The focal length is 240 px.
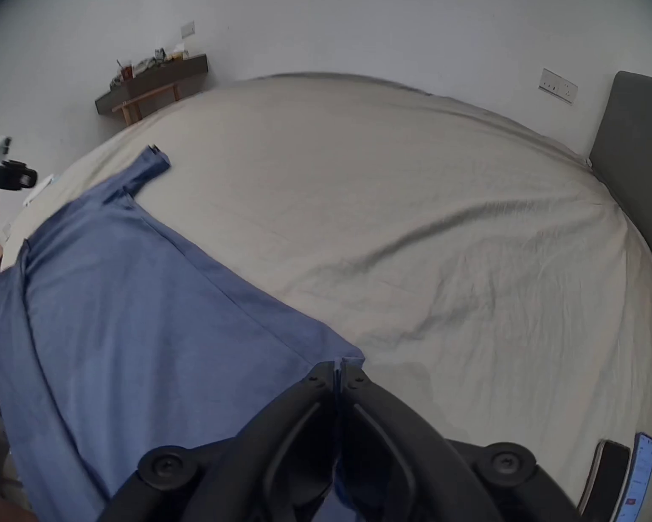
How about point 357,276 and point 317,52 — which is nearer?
point 357,276

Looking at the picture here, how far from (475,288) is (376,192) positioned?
0.156m

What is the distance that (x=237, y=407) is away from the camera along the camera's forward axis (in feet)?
0.422

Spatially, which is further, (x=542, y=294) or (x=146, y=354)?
(x=542, y=294)

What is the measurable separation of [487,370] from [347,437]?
0.125 metres

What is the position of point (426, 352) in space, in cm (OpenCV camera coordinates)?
(7.0, 6.4, 15.1)

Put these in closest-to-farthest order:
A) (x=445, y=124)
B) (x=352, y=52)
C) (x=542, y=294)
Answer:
(x=542, y=294)
(x=445, y=124)
(x=352, y=52)

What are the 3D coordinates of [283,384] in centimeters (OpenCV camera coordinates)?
(-2.7, 7.8, 14.0)

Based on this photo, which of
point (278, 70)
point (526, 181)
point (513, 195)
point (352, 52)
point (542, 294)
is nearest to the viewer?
point (542, 294)

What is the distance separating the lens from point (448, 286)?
18.6 cm

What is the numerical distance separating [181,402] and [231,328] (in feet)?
0.219

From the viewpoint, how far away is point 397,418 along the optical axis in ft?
0.204

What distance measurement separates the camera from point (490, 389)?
5.03 inches

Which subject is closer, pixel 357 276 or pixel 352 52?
pixel 357 276

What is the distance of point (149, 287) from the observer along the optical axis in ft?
0.624

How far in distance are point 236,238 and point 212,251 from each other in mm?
27

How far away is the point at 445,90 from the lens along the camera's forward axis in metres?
0.791

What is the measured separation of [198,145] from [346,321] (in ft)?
1.511

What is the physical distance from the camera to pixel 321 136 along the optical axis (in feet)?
1.308

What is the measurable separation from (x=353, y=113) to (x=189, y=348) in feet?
1.866

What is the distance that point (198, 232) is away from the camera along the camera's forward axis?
238 mm

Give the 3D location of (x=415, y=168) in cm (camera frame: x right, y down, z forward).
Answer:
(12.8, -13.5, 31.8)

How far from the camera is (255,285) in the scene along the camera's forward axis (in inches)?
7.54
